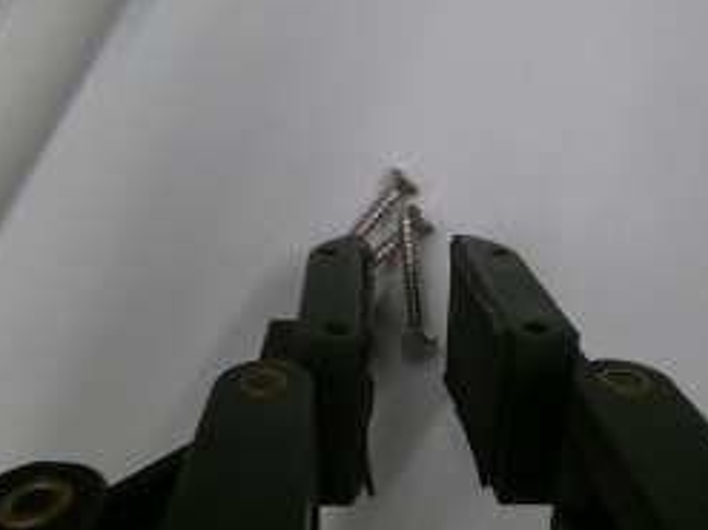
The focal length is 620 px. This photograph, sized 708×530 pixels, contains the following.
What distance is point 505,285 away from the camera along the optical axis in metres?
0.085

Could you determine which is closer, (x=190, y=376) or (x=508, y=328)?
(x=508, y=328)

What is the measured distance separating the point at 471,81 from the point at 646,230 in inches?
1.74

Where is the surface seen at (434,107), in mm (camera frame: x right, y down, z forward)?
(15, -30, 120)

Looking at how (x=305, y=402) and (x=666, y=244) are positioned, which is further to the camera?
(x=666, y=244)

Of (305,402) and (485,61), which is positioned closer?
(305,402)

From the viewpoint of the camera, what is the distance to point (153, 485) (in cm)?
6.5

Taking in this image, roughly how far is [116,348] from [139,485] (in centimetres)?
5.3

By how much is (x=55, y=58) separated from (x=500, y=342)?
9.7cm

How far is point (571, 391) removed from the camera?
72 mm

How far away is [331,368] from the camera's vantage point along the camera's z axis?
7.4 centimetres

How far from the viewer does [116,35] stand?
0.119 meters

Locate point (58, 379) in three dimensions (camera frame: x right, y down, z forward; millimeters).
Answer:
(-53, 21, 112)

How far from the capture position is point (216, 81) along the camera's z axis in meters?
0.118

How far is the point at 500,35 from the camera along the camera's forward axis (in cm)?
12.2

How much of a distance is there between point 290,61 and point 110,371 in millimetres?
66

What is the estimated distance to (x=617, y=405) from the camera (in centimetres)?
6.5

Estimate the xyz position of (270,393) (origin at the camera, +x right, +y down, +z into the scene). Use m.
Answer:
(-0.009, 0.014, 0.068)

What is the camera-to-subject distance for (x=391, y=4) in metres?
0.121

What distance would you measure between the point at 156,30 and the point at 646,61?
0.311 feet

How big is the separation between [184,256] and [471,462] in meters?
0.065
